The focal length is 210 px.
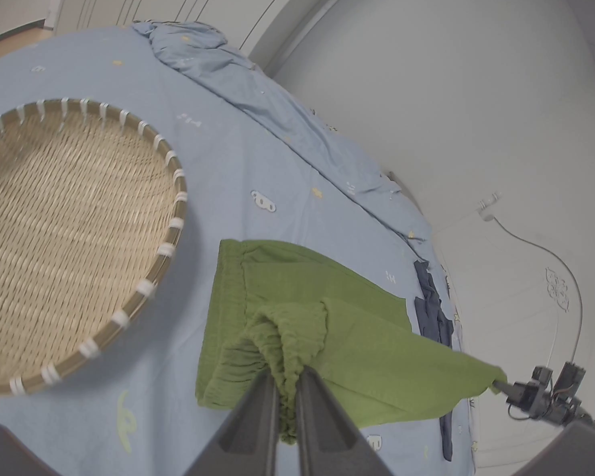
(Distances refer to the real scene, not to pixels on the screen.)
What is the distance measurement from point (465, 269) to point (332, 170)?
1.011 m

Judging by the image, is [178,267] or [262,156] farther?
[262,156]

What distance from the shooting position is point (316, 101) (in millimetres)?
1349

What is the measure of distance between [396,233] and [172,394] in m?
0.840

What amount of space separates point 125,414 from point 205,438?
0.249 ft

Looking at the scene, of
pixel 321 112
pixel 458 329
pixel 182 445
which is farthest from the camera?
pixel 321 112

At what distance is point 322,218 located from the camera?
1.515 feet

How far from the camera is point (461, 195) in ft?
4.267

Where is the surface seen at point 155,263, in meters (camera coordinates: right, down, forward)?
(-0.097, 0.015, 0.124)

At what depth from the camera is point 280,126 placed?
1.817 feet

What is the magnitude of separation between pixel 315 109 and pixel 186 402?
1671mm

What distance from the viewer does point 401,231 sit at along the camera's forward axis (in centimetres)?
78.1

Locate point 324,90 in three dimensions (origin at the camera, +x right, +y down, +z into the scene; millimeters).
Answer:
(193, -1019, 1295)

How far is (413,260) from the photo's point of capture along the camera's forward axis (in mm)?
795

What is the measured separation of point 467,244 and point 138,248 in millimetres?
1483

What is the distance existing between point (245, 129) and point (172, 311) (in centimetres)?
43.6

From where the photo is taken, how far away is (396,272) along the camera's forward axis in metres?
0.595

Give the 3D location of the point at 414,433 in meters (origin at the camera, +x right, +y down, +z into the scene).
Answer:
(0.262, 0.406, 0.292)

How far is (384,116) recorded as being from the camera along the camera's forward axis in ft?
4.390

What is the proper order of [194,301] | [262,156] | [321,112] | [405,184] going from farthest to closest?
[405,184], [321,112], [262,156], [194,301]

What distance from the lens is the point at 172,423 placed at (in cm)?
11.8

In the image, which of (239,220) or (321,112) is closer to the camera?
(239,220)

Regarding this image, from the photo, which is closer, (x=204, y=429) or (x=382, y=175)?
(x=204, y=429)
